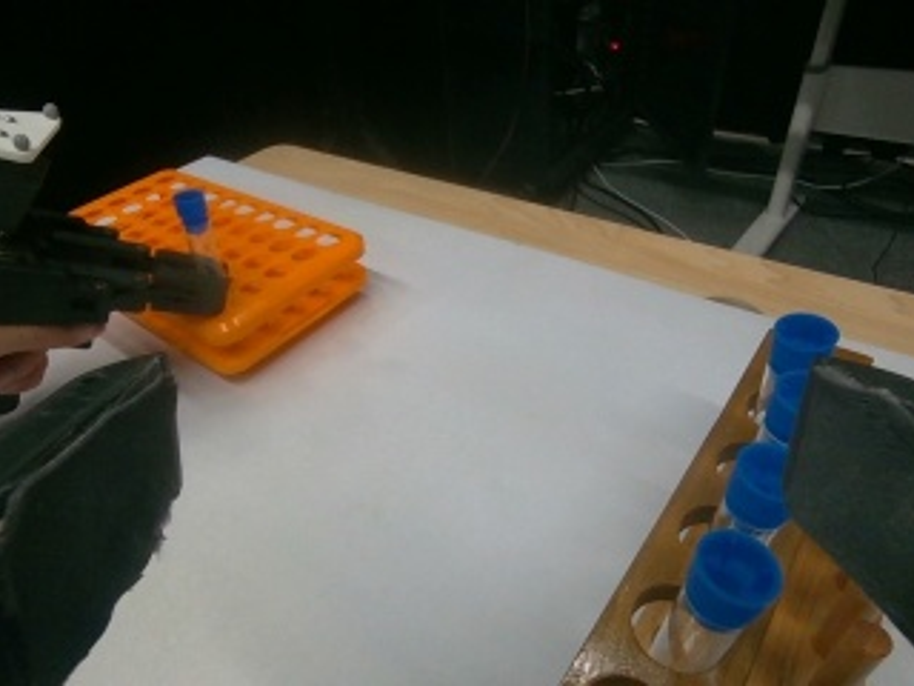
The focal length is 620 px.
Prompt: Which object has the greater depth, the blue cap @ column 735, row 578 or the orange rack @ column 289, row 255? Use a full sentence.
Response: Depth comparison of the blue cap @ column 735, row 578 and the orange rack @ column 289, row 255: the farther is the orange rack.

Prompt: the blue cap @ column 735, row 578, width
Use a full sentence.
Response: The real width of the blue cap @ column 735, row 578 is roughly 20 mm.

